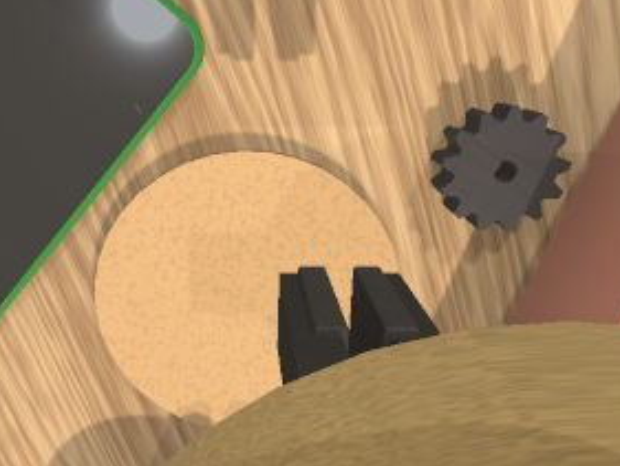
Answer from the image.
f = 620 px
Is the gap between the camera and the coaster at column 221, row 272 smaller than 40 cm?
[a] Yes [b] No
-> a
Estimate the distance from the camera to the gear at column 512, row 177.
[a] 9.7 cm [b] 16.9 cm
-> b
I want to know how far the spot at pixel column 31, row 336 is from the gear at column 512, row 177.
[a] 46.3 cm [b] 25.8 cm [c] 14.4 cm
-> c
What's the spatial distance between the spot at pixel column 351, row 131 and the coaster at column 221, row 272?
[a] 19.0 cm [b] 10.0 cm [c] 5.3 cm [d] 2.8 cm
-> c
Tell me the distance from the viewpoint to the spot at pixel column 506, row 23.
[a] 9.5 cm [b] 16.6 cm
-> b
